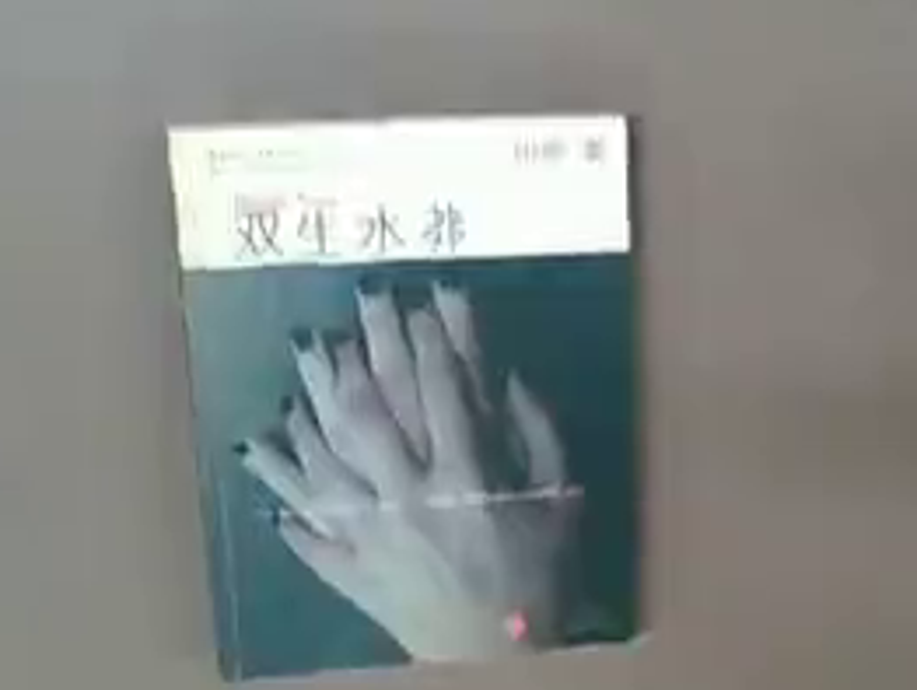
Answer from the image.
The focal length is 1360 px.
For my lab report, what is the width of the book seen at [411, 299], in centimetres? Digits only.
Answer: 16.4
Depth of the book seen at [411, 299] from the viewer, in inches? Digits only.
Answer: 19.9
